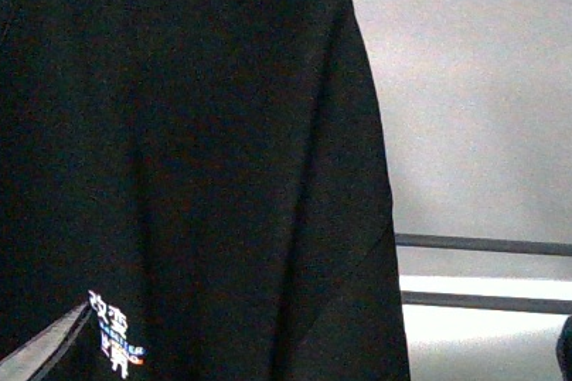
> how far sideways is the clothes at (102,156) from the tool tip
Use inches. Round it.
3 inches left.
> Ignoring left-right and up-down, how far ahead of the fingers along the approach axis is the clothes at (102,156)? Use inches. Round it.
About 6 inches.
